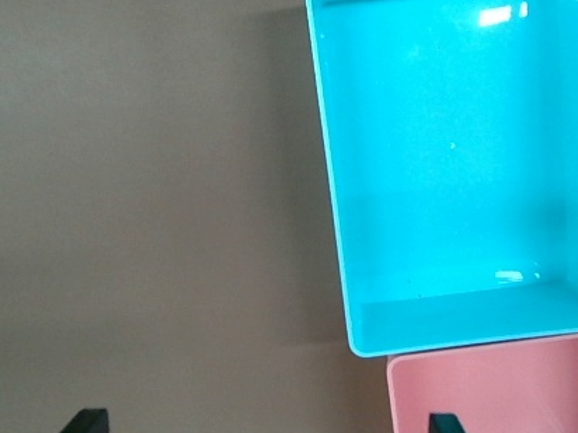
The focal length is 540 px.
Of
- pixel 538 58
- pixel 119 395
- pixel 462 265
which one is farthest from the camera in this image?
pixel 119 395

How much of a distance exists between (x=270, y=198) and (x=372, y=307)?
0.503ft

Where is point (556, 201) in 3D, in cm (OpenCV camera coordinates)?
(26.6, -1.5, 52.9)

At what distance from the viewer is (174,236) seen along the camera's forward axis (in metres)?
0.559

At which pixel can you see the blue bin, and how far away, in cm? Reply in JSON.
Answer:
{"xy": [474, 135], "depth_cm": 52.2}

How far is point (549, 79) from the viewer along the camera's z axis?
1.667 feet

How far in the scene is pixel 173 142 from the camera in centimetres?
54.1

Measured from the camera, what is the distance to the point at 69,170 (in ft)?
1.812

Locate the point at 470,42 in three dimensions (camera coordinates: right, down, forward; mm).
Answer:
(171, -164, 507)

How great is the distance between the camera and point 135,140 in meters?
0.543

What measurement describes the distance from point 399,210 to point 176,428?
343mm

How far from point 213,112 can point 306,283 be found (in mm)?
195

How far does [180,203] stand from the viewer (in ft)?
1.813

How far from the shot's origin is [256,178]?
543 millimetres

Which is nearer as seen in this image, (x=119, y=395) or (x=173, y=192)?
(x=173, y=192)

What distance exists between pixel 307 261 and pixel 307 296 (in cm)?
3.8

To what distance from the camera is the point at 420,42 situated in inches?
20.05
